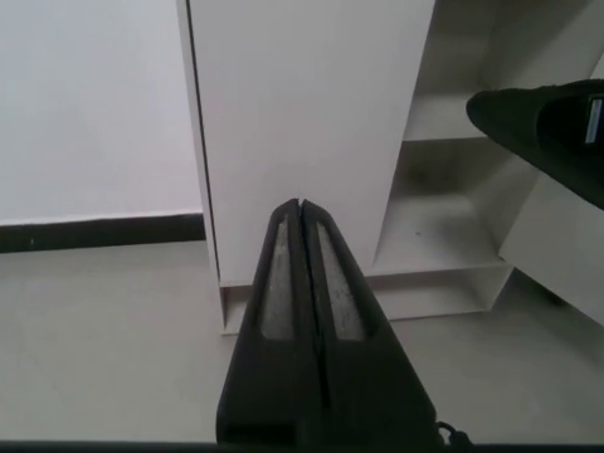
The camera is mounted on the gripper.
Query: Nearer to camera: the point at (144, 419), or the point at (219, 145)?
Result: point at (219, 145)
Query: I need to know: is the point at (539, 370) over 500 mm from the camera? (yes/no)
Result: yes
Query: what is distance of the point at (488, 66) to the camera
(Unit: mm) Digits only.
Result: 610
